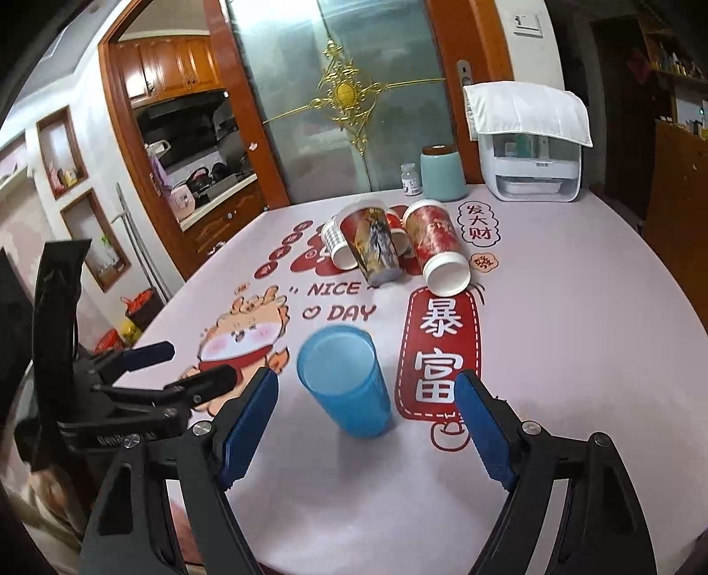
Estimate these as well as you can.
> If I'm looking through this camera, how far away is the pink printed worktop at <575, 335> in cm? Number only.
26.7
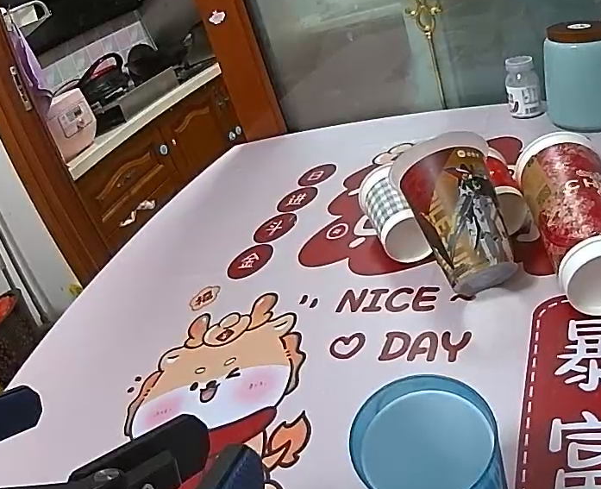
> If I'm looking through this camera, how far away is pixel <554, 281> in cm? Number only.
40.1
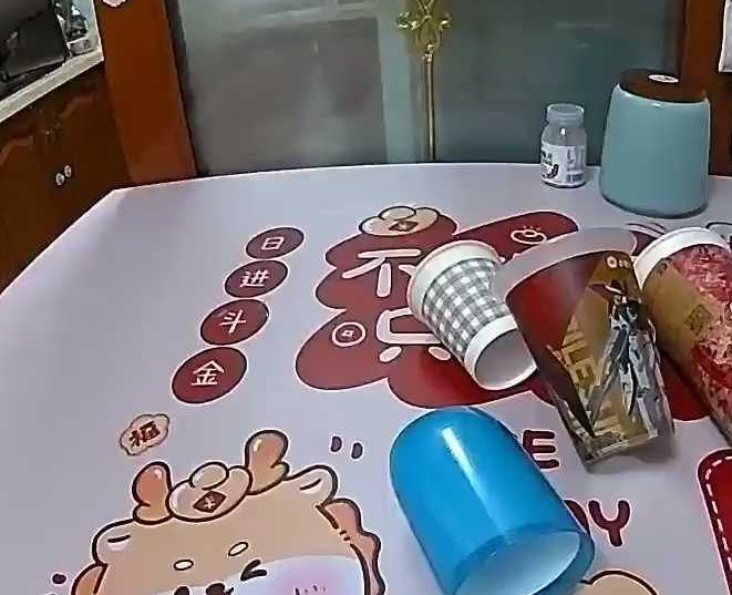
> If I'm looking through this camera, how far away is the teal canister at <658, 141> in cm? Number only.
60.9
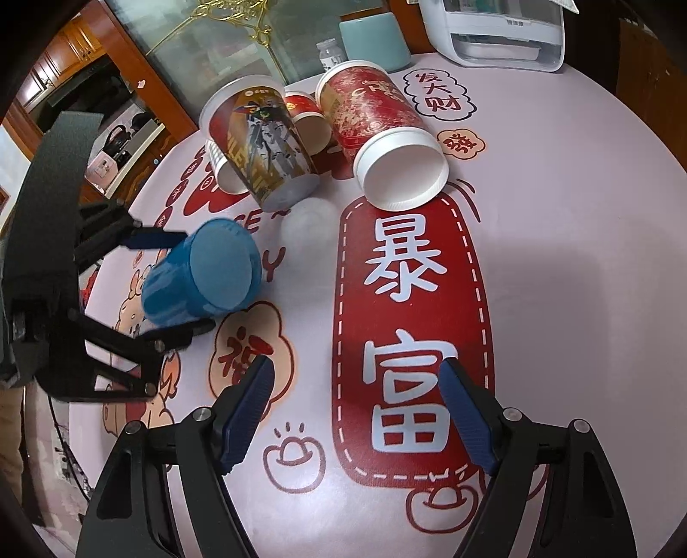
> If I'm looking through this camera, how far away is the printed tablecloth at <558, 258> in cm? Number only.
14.1
